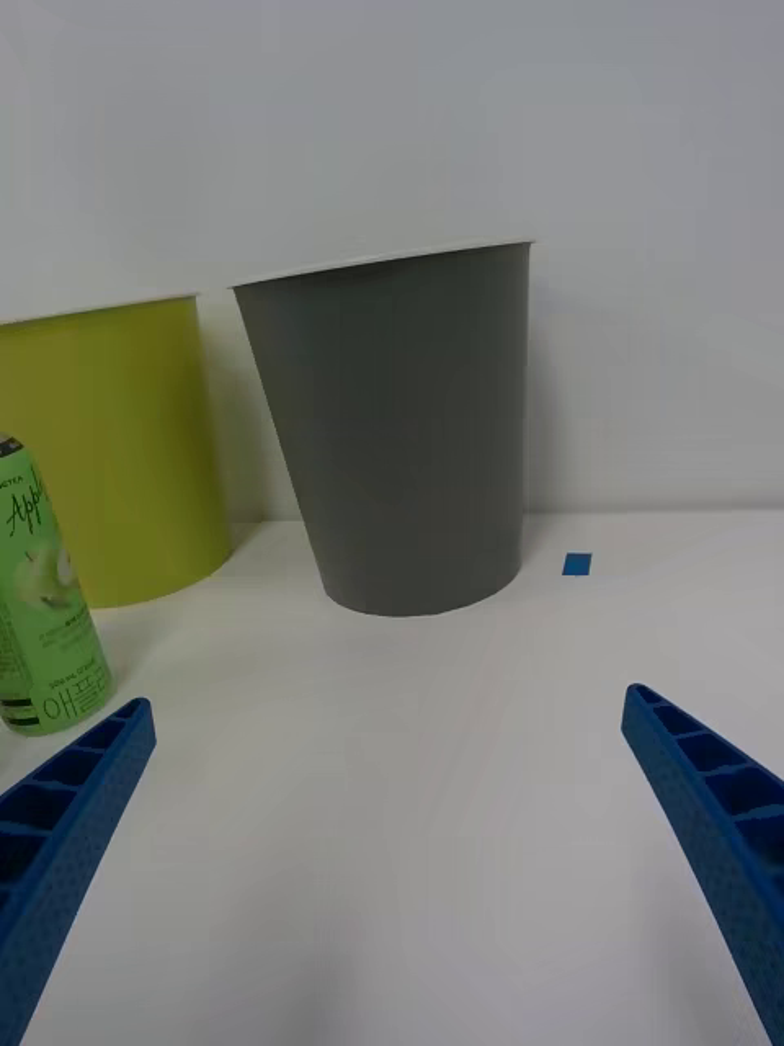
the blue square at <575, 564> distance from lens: 479 mm
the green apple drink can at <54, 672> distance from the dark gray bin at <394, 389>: 252 mm
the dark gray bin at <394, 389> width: 160 mm
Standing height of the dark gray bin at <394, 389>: 222 mm
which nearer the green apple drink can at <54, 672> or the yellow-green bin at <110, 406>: the green apple drink can
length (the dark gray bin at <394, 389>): 226 mm
